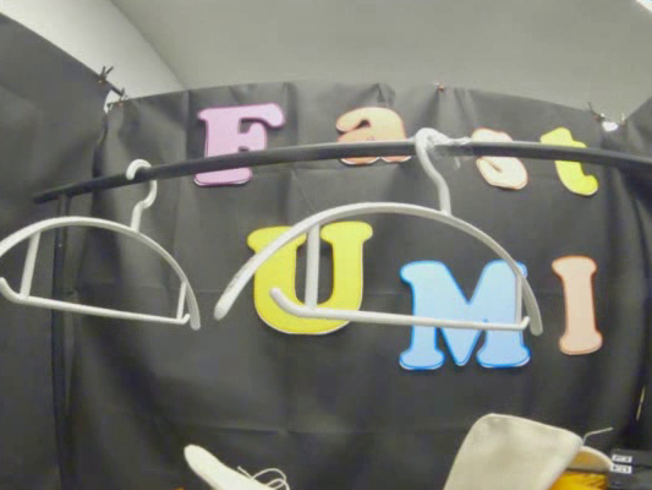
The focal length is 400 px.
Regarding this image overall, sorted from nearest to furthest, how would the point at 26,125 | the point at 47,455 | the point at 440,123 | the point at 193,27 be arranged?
the point at 47,455 → the point at 26,125 → the point at 440,123 → the point at 193,27

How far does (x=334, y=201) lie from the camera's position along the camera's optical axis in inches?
43.77

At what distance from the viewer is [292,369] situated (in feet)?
3.14

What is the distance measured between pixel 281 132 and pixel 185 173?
85.8 cm

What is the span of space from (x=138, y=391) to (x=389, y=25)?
2.71 meters

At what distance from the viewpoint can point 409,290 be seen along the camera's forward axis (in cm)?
100.5

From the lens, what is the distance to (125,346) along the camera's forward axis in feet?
2.98

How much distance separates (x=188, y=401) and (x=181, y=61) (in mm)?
2814

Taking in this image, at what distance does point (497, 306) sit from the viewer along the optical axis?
3.042 ft

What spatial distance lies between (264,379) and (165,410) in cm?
28.1

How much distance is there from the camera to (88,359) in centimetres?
87.5

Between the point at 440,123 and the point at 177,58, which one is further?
the point at 177,58

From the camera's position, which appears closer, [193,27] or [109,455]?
[109,455]

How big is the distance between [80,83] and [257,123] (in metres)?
0.69

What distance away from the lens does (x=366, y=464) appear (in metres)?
0.82

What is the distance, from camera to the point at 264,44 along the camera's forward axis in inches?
96.20

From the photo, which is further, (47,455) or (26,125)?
(26,125)

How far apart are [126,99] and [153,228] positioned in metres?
0.68

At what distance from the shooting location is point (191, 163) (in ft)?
1.26

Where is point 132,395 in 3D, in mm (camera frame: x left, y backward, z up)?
(493, -867, -452)

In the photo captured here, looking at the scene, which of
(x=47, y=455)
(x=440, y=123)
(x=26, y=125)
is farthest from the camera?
(x=440, y=123)

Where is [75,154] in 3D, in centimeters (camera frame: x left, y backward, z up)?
(77.7, -105.1, 36.5)

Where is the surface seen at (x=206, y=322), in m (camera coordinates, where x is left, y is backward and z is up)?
(0.307, -0.961, -0.229)
